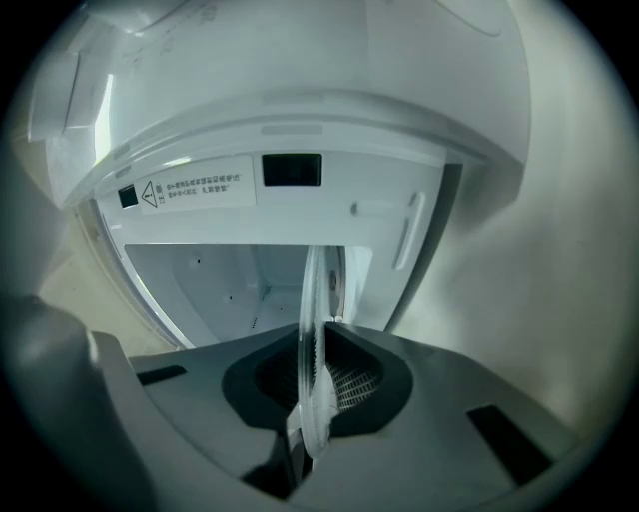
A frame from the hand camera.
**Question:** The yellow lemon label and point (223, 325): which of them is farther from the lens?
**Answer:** The camera can't see the yellow lemon label from here.

**Question:** camera to the warning label distance pls
(Unit: centimetres)
**Answer:** It's about 5.2cm away.

